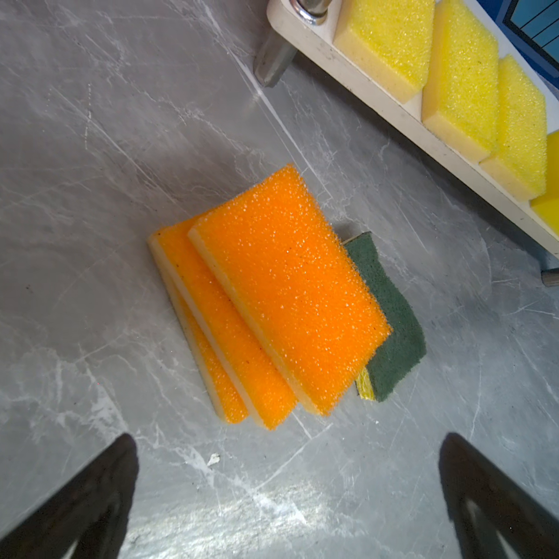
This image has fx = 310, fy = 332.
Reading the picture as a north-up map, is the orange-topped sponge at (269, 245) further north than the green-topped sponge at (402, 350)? Yes.
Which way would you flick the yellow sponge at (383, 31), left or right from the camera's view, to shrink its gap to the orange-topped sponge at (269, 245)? Left.
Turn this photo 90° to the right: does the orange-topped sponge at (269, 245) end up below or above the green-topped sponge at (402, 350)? Above.
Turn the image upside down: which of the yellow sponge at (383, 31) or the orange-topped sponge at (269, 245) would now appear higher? The orange-topped sponge.
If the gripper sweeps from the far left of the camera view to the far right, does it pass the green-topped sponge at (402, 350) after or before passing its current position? After.
